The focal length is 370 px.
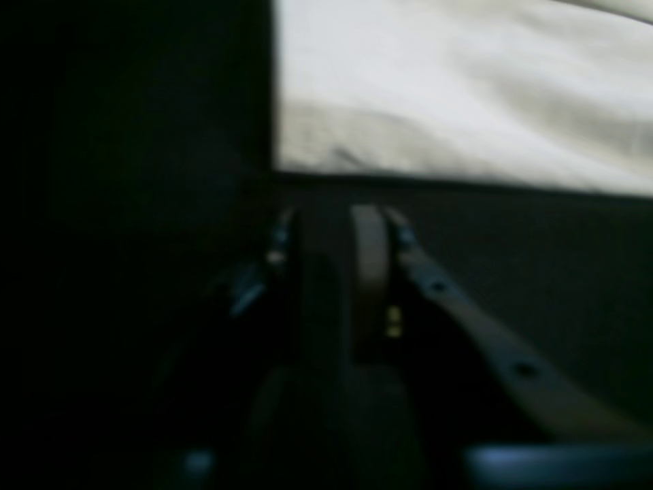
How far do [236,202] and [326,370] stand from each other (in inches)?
2.90

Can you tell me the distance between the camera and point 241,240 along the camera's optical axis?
144mm

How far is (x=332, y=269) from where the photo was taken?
5.43 inches

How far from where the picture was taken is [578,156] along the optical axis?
0.532 feet

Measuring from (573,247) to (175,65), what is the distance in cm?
18.6

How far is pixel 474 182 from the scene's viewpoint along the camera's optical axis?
0.15 meters

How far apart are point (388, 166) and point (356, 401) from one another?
0.09 meters

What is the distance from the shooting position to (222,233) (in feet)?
0.47

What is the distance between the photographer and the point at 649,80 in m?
0.17

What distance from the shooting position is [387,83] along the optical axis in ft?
0.49

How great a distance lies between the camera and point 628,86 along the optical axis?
172 millimetres

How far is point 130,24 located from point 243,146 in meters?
0.08

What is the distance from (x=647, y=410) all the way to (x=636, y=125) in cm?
12.5

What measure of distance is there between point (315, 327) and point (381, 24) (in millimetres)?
138

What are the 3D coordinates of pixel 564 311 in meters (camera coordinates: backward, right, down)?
(-0.148, 0.097, 0.027)

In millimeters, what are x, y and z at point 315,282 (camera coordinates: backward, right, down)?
(-138, -4, 14)

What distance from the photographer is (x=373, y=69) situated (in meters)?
0.15

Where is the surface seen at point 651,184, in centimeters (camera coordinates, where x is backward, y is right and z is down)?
(-16.3, 14.7, -2.8)
